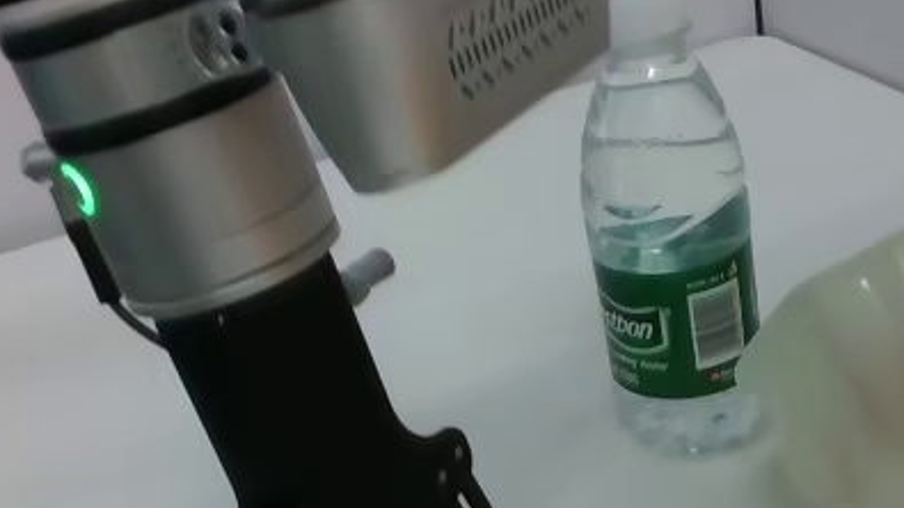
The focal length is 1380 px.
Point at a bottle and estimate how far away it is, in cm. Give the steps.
Location: (664, 193)
Opposite edges: (585, 223), (746, 198)
Apparent size = sqrt((746 - 585)^2 + (223 - 198)^2) = 163 px
True size: about 5.8 cm
Depth = focal length * true size / apparent size = 1380 * 5.8 / 163 = 49.1 cm
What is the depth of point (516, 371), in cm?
61.6
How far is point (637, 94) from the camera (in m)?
0.476
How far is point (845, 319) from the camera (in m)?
0.523
